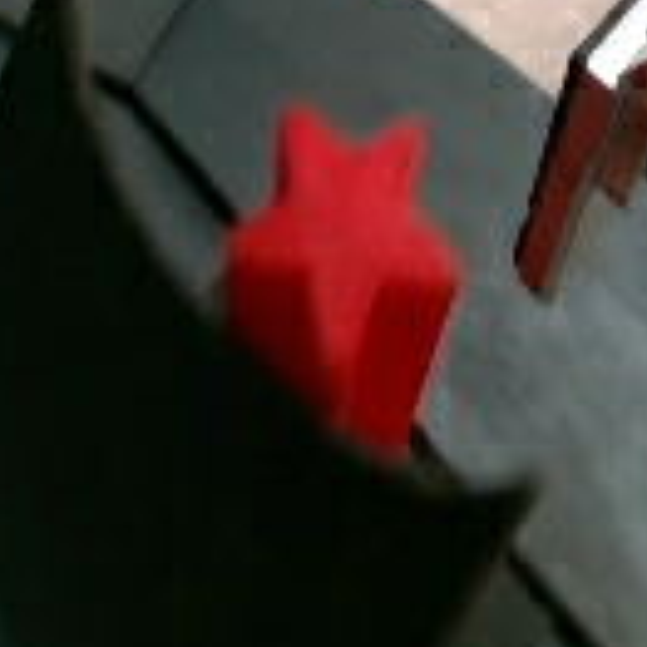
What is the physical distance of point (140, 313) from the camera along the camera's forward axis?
13.0cm

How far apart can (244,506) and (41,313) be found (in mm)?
52

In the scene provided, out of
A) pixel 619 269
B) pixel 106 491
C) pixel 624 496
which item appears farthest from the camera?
pixel 619 269

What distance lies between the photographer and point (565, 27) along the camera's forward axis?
552mm

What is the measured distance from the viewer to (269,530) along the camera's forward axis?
0.115 metres

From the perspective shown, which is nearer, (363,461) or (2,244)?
(363,461)

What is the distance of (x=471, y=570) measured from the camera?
9.9 cm

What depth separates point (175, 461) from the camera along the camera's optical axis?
124 mm

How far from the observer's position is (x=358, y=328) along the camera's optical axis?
110 millimetres

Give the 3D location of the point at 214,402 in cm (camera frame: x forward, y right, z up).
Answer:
(12.1, -1.7, -0.9)

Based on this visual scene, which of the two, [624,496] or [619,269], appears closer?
[624,496]

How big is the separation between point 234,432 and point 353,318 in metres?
0.023

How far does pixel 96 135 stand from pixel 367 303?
60 mm

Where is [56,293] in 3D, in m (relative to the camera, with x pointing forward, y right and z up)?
(0.140, -0.048, 0.004)

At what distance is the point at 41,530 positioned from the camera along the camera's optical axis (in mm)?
138

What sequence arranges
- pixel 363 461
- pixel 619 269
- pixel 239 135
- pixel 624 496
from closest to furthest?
pixel 363 461 → pixel 624 496 → pixel 619 269 → pixel 239 135

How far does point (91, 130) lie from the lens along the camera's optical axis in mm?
139

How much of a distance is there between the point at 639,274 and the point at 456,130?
0.116 meters

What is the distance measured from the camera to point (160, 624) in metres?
0.123

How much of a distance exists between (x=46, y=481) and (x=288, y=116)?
65 millimetres

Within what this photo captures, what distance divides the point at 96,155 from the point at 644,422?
288 mm

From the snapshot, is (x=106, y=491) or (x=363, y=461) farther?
(x=106, y=491)

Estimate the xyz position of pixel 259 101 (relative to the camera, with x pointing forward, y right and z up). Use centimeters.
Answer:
(44.8, -3.8, 9.8)
